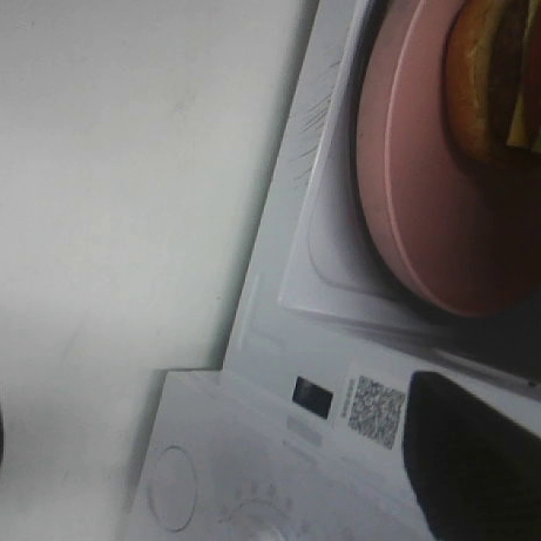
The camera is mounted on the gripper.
Find the QR sticker at (374, 410) in the image. Is the round dial at (171, 488) to the right or left of it? -> Left.
Considering only down and up in the image, which one backs the gripper off from the round dial at (171, 488)? -> Up.
